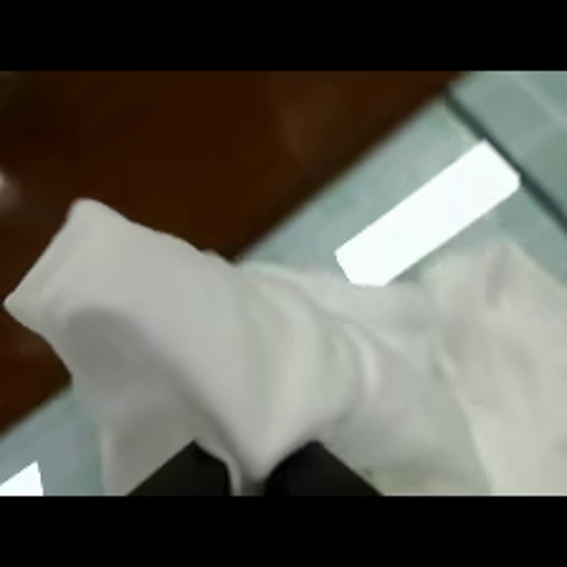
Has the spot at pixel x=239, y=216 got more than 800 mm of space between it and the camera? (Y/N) N
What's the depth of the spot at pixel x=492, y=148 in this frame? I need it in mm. approximately 371 mm
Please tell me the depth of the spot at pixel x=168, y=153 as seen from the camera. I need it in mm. approximately 445 mm
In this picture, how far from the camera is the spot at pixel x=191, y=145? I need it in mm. approximately 442 mm
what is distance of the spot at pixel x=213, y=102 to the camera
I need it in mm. approximately 445 mm
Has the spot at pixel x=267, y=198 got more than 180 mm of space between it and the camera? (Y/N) Y
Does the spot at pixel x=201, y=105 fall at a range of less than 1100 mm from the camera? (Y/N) Y
